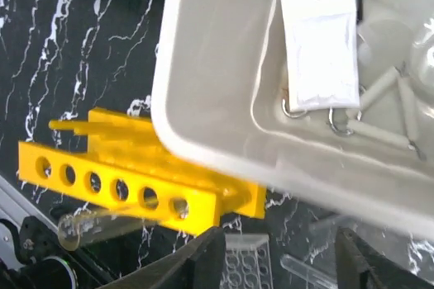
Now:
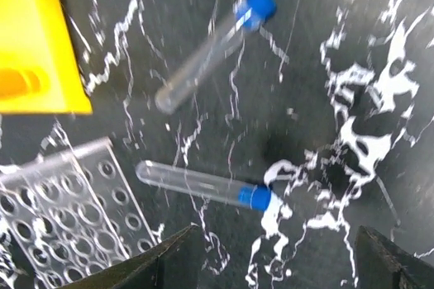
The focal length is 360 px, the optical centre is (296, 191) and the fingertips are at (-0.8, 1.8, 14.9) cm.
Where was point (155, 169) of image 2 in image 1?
[289, 260]
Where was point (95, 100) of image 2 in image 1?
[268, 212]
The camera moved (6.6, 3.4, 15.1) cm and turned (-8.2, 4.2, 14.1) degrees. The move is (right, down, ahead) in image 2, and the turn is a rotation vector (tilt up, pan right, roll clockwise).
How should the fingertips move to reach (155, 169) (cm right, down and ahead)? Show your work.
In image 1: (289, 260)
Lens distortion: small
Corrected for the turn = (289, 260) rotated by (8.2, -4.2, -14.1) degrees = (274, 211)
Disparity in x = 274 - 155 = 119 px
Pixels from centre = 274 - 296 = -22 px
Depth = (focal length × move right - pixels from centre × move ahead) / disparity = (360 × 6.6 - (-22) × 15.1) / 119 = (2376 - (-332.2)) / 119 = 2708.2 / 119 = 22.8 cm
Right of the camera = (x - centre x) × depth / focal length = (155 - 296) × 22.8 / 360 = -8.9 cm
Down from the camera = (y - centre y) × depth / focal length = (169 - 191) × 22.8 / 360 = -1.4 cm
From the fingertips = (right, down, depth) - fingertips = (-8.9, -1.4, 22.8) - (-0.8, 1.8, 14.9) = (-8.1, -3.2, 7.9) cm
Is that point where the fingertips would close? no
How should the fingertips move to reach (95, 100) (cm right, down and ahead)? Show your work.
In image 1: (268, 212)
Lens distortion: small
Corrected for the turn = (268, 212) rotated by (8.2, -4.2, -14.1) degrees = (241, 170)
Disparity in x = 241 - 95 = 146 px
Pixels from centre = 241 - 296 = -55 px
Depth = (focal length × move right - pixels from centre × move ahead) / disparity = (360 × 6.6 - (-55) × 15.1) / 146 = (2376 - (-830.5)) / 146 = 3206.5 / 146 = 22.0 cm
Right of the camera ≈ -12.4 cm
Down from the camera ≈ -5.7 cm
From the fingertips = (right, down, depth) - fingertips = (-12.4, -5.7, 22.0) - (-0.8, 1.8, 14.9) = (-11.6, -7.5, 7.1) cm
Is that point where the fingertips would close? no
